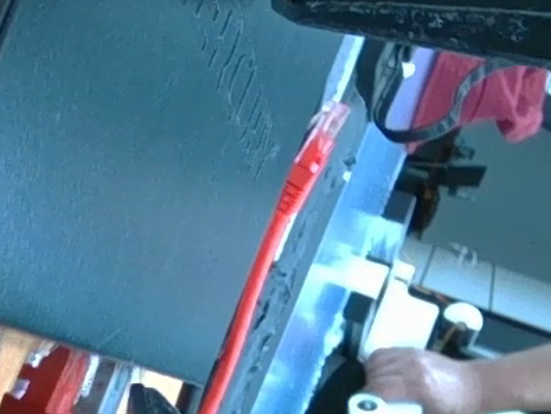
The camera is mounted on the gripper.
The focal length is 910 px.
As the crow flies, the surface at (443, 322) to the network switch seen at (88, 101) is 113 centimetres.
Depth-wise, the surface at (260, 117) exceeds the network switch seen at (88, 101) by 9 centimetres.
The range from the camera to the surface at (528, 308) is 465 centimetres.
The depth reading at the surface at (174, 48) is 12 centimetres.
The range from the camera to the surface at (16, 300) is 9 centimetres.
